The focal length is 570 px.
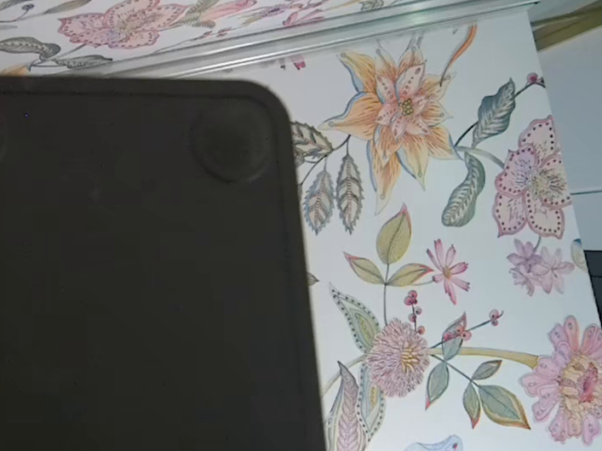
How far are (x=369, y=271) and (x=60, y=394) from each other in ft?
2.774

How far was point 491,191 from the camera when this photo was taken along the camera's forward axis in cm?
98.9

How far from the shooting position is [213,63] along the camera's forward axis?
794 mm

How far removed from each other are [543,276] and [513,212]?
10.0 cm

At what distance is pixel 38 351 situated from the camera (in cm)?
7.2

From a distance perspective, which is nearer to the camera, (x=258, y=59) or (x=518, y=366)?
(x=258, y=59)

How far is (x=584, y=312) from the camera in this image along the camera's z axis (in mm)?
1040

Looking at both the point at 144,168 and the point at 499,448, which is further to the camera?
the point at 499,448

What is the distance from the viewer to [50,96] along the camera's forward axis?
77 millimetres

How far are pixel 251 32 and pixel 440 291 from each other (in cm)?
44.7

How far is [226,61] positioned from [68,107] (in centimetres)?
76.4

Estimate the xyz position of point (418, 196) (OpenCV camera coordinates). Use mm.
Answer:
(155, -42, 943)

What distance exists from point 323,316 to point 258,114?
799 millimetres

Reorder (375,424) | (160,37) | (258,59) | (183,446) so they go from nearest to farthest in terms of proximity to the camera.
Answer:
(183,446), (160,37), (258,59), (375,424)

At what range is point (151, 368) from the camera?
0.077 m

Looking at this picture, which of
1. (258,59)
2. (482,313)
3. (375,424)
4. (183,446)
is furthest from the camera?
(482,313)

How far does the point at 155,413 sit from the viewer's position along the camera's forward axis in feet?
0.251

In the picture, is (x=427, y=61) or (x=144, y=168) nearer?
(x=144, y=168)

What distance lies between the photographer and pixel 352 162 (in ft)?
2.966

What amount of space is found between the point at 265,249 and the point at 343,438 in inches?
33.29

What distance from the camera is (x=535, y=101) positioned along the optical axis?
1023mm

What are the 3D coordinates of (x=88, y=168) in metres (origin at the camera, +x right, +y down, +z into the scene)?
(-0.030, -0.008, 0.079)

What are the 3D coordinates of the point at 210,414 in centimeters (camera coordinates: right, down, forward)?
(-1.2, 2.4, 7.9)
